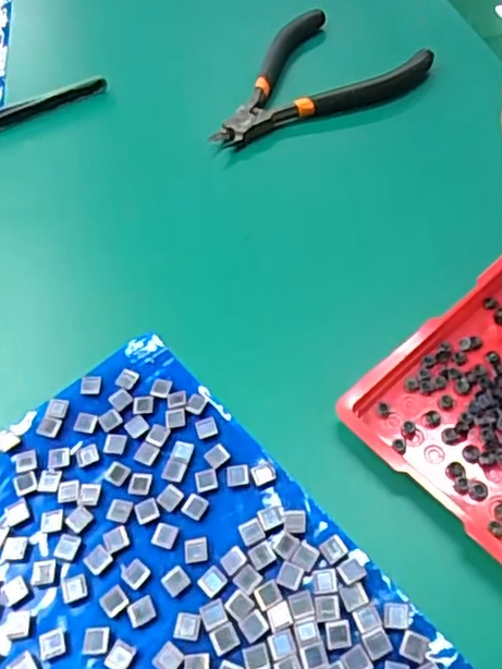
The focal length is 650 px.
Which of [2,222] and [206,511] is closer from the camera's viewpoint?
[206,511]

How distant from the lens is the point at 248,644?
173 mm

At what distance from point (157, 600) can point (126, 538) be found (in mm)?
19

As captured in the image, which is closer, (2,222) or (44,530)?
(44,530)

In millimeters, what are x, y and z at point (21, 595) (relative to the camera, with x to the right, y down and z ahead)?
(-61, 69, 189)

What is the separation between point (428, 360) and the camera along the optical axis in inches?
8.43

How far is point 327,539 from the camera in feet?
0.60

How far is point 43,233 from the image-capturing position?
14.56 inches

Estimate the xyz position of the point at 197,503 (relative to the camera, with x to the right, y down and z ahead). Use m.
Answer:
(-0.015, 0.048, 0.196)

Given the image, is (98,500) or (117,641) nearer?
(117,641)

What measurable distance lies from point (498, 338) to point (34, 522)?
0.16 m

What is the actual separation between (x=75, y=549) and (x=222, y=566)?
43 millimetres

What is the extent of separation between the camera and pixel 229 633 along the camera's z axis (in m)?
0.17

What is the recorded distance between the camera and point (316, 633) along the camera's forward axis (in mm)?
172

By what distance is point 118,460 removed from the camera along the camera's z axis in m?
0.21

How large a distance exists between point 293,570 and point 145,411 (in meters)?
0.07

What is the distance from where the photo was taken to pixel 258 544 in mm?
187

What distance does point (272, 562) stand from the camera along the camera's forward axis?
7.22 inches

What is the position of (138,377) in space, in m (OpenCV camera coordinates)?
(-0.037, 0.014, 0.224)

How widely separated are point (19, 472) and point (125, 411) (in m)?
0.04

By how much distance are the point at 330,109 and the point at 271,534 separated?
0.20 m

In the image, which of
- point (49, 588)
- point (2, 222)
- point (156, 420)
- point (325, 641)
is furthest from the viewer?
point (2, 222)

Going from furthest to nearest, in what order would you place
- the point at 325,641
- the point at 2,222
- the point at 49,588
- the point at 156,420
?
the point at 2,222 → the point at 156,420 → the point at 49,588 → the point at 325,641
